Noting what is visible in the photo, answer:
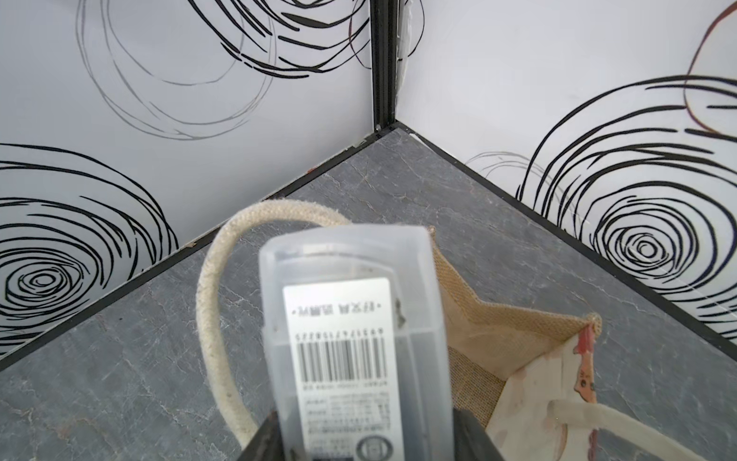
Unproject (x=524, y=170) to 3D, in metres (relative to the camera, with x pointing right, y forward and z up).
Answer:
(0.222, 0.455, 0.078)

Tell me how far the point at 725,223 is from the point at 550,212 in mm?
167

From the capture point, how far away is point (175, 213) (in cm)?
45.1

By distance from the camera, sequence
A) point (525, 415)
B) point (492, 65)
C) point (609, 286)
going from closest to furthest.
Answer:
point (525, 415) → point (609, 286) → point (492, 65)

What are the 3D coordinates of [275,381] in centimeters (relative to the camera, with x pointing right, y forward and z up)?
(-2.2, 7.3, -3.3)

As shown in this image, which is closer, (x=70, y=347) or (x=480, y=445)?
(x=480, y=445)

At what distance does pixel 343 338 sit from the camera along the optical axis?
2.77 inches

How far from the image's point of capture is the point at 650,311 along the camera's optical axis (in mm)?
347

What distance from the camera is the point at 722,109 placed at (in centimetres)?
28.4

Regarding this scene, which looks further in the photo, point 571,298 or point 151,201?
point 151,201

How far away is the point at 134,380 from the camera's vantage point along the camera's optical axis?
325 millimetres

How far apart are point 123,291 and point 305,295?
20.23 inches

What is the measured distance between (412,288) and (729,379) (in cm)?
43.5

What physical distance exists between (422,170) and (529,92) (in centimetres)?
16.5

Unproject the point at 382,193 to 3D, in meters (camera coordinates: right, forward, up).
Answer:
(0.020, 0.468, 0.049)

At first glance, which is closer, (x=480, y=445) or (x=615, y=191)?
(x=480, y=445)

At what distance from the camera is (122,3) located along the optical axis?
1.011 feet

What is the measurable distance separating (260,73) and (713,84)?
47.3 centimetres

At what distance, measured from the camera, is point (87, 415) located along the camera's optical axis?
307 mm

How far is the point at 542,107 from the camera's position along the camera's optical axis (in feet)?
1.324

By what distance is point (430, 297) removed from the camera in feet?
0.235

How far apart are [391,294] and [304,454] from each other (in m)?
0.041

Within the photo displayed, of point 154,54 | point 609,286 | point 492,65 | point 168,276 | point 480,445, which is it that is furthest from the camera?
point 492,65
